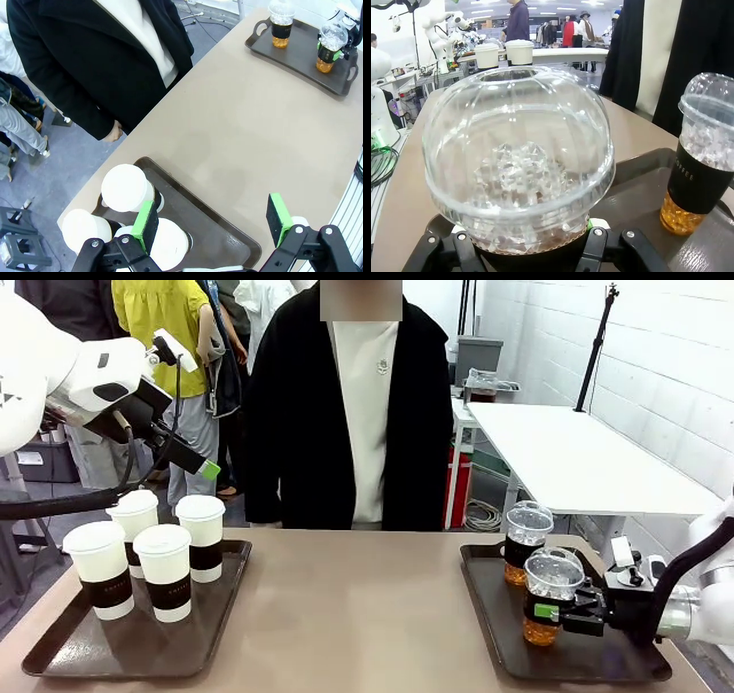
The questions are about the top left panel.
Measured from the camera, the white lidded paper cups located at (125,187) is 35.8 cm away.
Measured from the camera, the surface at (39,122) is 209.0 cm away.
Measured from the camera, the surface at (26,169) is 186.9 cm away.
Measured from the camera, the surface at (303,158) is 45.6 cm away.
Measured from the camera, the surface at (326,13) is 109.1 cm away.
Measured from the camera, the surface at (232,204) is 45.8 cm away.
